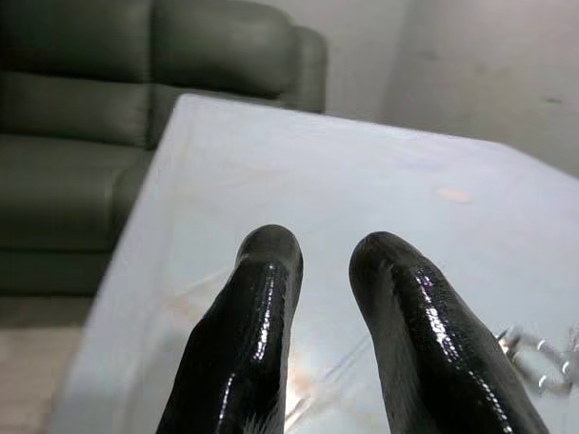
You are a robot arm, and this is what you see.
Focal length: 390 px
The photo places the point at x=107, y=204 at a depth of 93.6 centimeters.
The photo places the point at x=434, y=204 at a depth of 47.6 centimeters.
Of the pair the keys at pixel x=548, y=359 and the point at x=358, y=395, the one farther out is the keys at pixel x=548, y=359.
